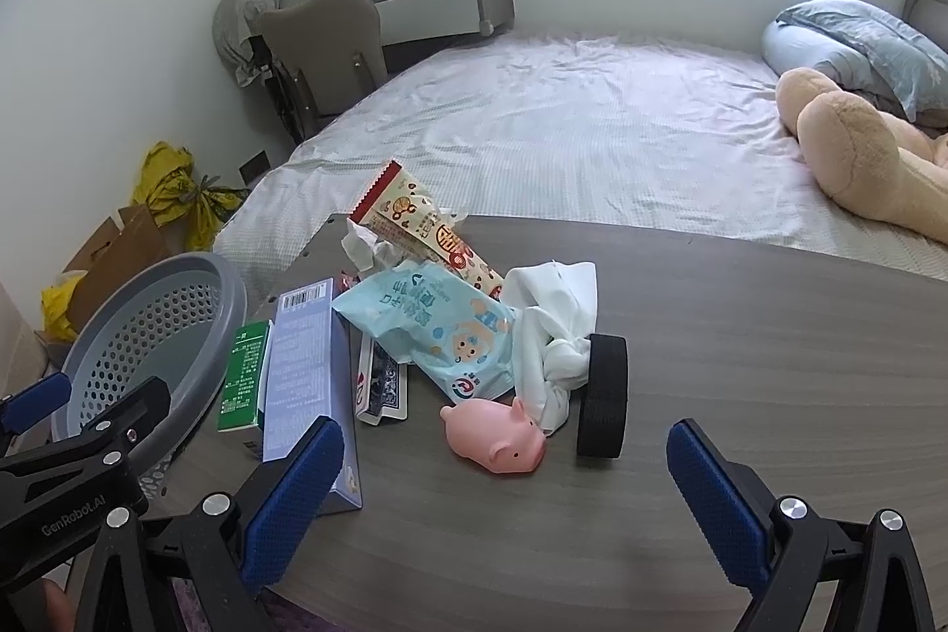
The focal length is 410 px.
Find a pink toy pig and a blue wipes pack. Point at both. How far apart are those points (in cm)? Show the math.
Pink toy pig: pixel (489, 432), depth ≈ 17.7 cm
Blue wipes pack: pixel (423, 314), depth ≈ 20.9 cm
Gap in the image plane ≈ 6.4 cm
Depth gap = 20.9 - 17.7 = 3.2 cm
Total distance = √(gap in the image plane² + depth gap²) = √(6.4² + 3.2²) = 7.2 cm
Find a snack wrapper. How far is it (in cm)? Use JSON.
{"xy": [397, 207], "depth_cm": 23.6}
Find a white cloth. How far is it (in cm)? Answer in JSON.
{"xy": [555, 299], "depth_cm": 22.2}
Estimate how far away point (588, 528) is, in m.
0.164
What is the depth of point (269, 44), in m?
1.003
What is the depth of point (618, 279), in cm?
26.7
